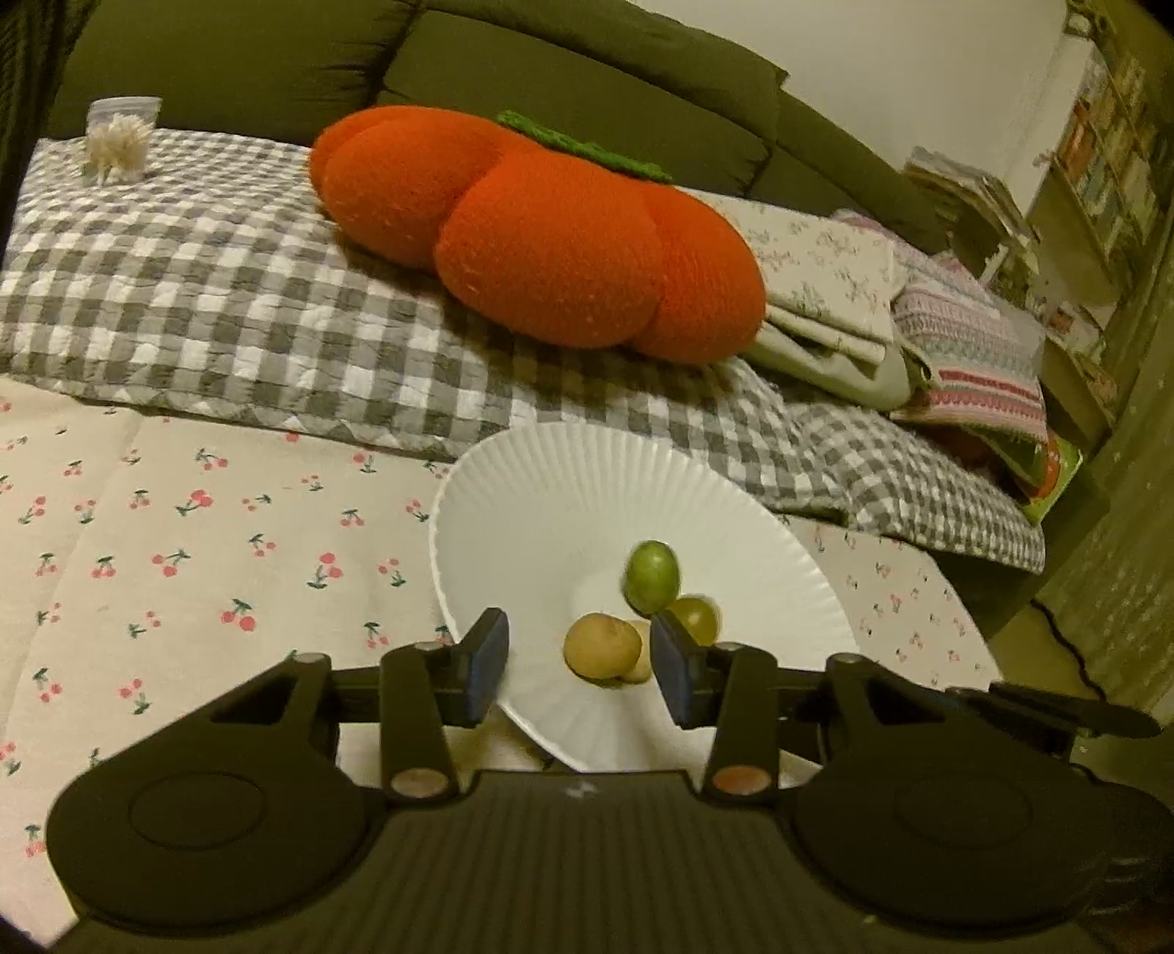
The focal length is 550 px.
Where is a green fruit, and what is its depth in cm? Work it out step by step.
Pixel: (650, 574)
Opposite edges: (623, 579), (679, 579)
Size in the image = 679 - 623 = 56 px
True size ≈ 2.6 cm
Distance = focal length · true size / size in the image = 550 · 2.6 / 56 = 25.5 cm
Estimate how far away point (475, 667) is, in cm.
11.3
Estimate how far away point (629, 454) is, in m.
0.302
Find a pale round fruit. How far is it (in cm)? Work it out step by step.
Pixel: (601, 647)
Opposite edges: (566, 636), (638, 660)
Size in the image = √((638 - 566)² + (660 - 636)²) = 76 px
True size ≈ 3.0 cm
Distance = focal length · true size / size in the image = 550 · 3.0 / 76 = 21.7 cm
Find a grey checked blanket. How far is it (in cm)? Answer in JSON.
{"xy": [205, 289], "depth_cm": 22.4}
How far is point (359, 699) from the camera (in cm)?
8.9
